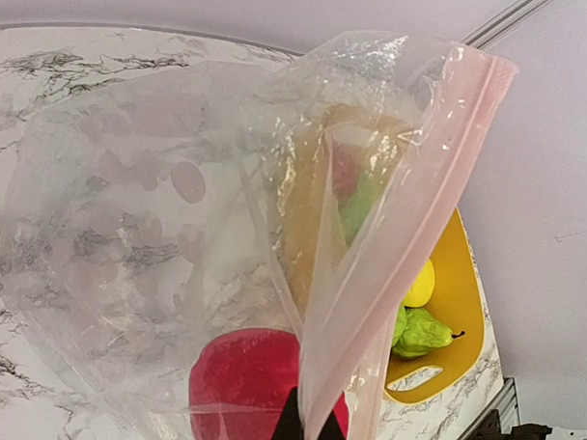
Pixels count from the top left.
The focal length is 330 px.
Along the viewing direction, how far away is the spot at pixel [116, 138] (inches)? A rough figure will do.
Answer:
It's about 12in away.
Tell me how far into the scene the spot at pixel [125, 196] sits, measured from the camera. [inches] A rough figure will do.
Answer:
12in, roughly.
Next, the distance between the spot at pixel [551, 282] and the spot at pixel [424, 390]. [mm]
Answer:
Close to 430mm.
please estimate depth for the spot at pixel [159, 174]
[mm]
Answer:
322mm.
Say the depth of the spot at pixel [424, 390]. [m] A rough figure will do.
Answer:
The spot at pixel [424, 390] sits about 0.28m away.
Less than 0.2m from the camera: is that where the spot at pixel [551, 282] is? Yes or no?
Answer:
No.
